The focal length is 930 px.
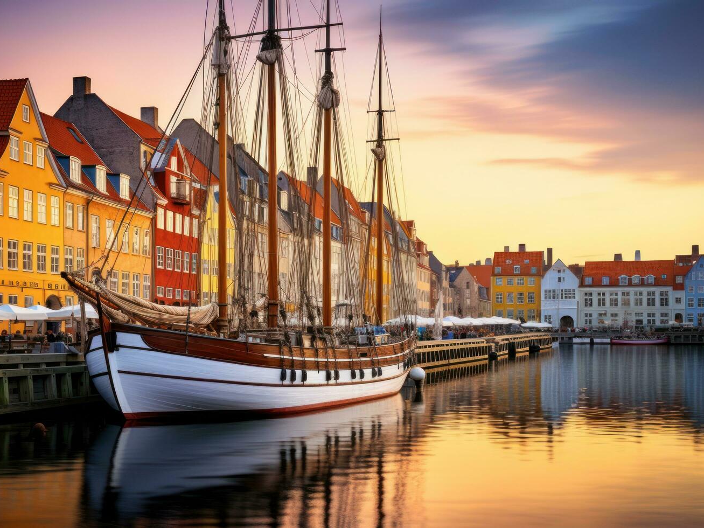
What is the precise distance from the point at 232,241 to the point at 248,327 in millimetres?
40730

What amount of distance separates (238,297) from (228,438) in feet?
26.3

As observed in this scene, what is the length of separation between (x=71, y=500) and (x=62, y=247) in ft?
133

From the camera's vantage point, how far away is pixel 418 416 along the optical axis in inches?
1395

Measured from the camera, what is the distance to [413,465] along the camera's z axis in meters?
22.8

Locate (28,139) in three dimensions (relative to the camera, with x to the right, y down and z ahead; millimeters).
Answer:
(-18429, -7080, 53057)

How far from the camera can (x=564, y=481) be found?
20.7 meters

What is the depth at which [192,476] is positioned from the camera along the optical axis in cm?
2020

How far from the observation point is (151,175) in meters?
69.0

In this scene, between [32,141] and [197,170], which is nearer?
[32,141]

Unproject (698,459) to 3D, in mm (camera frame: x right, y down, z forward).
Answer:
(8990, 5061, 24364)

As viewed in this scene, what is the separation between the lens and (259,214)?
109ft

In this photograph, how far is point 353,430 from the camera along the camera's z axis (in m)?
29.8

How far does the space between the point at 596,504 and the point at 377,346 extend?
872 inches

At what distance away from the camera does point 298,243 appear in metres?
38.1

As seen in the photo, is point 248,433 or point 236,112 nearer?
point 248,433

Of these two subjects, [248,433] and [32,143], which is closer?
[248,433]

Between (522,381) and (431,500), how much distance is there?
135ft

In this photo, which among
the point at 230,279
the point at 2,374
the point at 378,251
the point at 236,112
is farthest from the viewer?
the point at 230,279

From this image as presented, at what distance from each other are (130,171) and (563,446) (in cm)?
4797

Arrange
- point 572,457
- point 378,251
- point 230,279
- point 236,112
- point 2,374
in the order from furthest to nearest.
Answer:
point 230,279
point 378,251
point 236,112
point 2,374
point 572,457

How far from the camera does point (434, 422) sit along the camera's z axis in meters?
33.3

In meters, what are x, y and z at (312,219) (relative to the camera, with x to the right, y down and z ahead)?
(-1.54, -1.73, 35.98)
